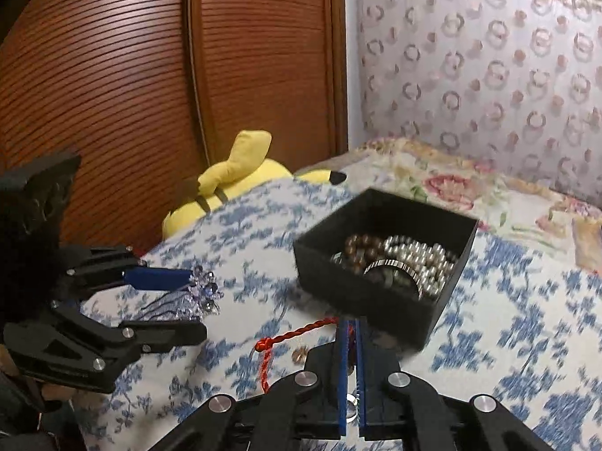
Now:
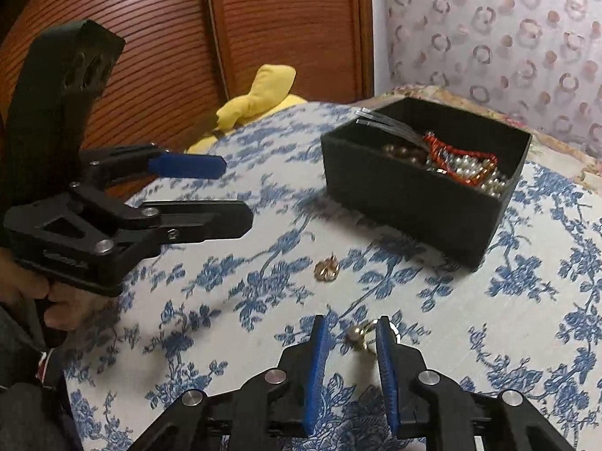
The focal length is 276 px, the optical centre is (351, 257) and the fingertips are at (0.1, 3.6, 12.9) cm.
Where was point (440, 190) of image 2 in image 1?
[386, 296]
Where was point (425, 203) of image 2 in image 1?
[376, 303]
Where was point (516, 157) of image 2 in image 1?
[464, 237]
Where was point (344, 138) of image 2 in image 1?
[310, 246]
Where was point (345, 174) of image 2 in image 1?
[313, 274]
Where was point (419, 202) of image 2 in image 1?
[371, 302]
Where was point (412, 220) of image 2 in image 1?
[369, 311]
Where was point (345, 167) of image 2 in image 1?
[312, 269]
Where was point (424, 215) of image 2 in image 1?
[377, 311]
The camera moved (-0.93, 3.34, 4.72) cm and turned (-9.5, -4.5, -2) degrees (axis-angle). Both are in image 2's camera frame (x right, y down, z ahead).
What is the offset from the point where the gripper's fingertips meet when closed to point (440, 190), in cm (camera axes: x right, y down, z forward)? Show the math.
Match in image 1: (386, 296)
Lens distortion: too large to triangulate
Depth ~ 14.4 cm
Right of the camera ~ 5.0 cm
Down from the camera ~ -3.7 cm
Offset = (right, down, depth) - fingertips = (5.0, -3.7, 14.4) - (0.1, 3.6, 12.9) = (4.9, -7.3, 1.5) cm
Between the fingers? no
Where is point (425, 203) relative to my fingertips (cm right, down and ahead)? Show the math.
Match in image 1: (376, 303)
Lens distortion: too large to triangulate
Depth ~ 15.8 cm
Right of the camera ~ 4.5 cm
Down from the camera ~ -3.2 cm
Offset = (right, down, depth) - fingertips = (4.5, -3.2, 15.8) - (0.1, 3.6, 12.9) = (4.4, -6.8, 2.9) cm
Between the fingers? no
